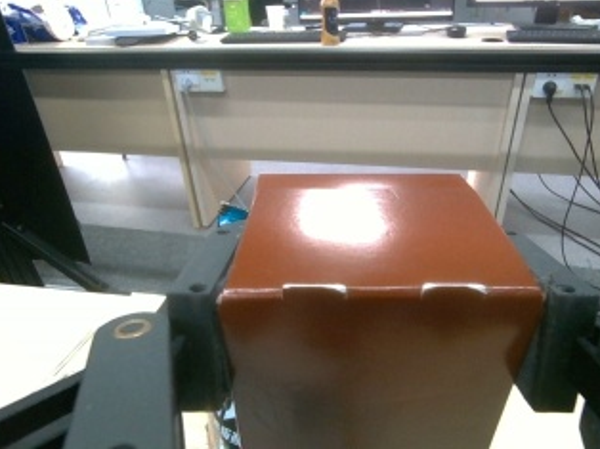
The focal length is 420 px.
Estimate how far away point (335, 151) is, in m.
1.51
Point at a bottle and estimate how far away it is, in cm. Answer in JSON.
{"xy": [333, 12], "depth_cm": 128.0}
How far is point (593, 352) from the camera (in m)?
0.07
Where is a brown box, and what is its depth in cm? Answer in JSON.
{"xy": [381, 300], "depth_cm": 6.8}
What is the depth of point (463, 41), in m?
1.33
